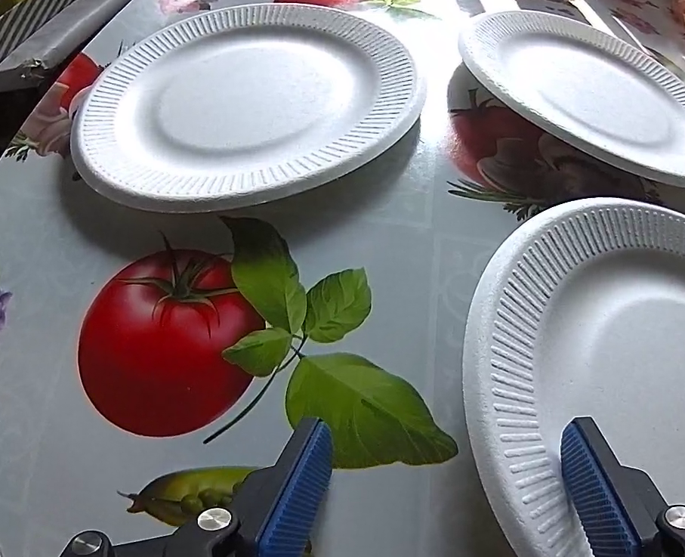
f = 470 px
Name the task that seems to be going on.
Handling disposable plates
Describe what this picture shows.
Three white disposable plates with ridged rims sit on a tablecloth printed with vegetables and leaves, with two blue-padded gripper fingers at the bottom.
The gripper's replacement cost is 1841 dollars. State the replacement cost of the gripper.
1841 dollars
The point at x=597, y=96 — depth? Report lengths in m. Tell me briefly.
It's about 0.223 meters away.
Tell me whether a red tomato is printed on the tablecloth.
Yes, a red tomato is printed on the tablecloth.
